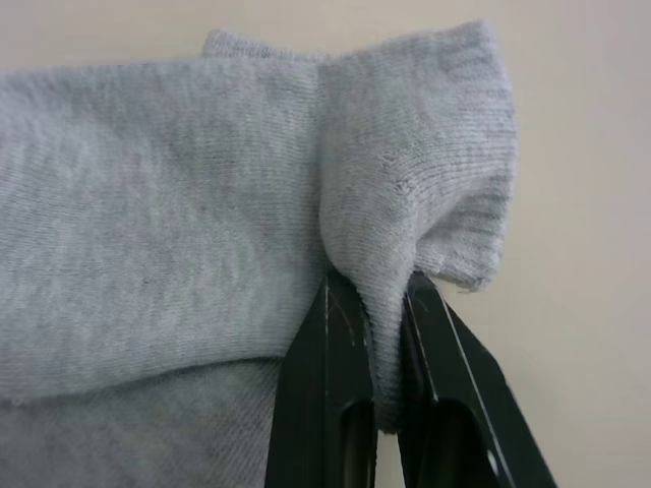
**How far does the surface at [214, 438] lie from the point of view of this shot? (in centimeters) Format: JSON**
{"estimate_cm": 7.8}

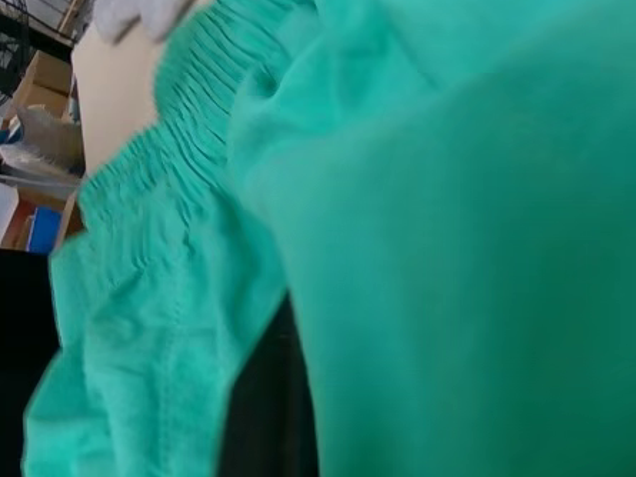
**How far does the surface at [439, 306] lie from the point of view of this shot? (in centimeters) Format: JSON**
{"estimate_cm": 9.0}

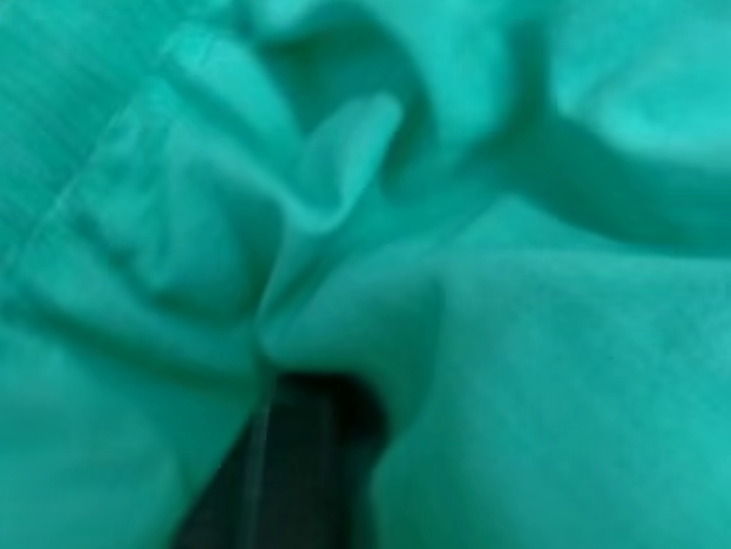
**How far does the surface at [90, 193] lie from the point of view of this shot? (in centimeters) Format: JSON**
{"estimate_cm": 8.3}

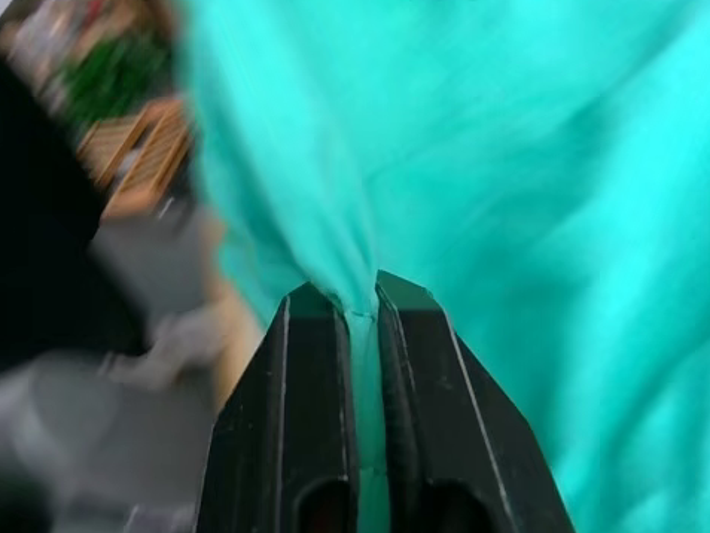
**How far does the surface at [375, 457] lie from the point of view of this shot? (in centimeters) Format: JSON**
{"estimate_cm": 7.1}

